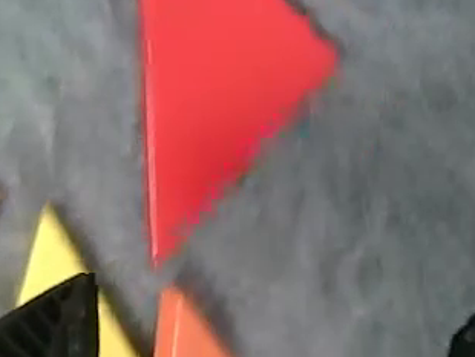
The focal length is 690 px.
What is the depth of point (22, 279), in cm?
18.3
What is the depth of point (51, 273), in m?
0.177
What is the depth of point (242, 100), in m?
0.175
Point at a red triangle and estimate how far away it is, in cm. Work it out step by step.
Location: (235, 57)
Edges: (144, 61), (335, 52)
Size in pixels = sqrt((335 - 144)**2 + (61 - 52)**2) = 191 px
Real size ~ 4.9 cm
Distance = focal length * real size / size in pixels = 690 * 4.9 / 191 = 17.7 cm
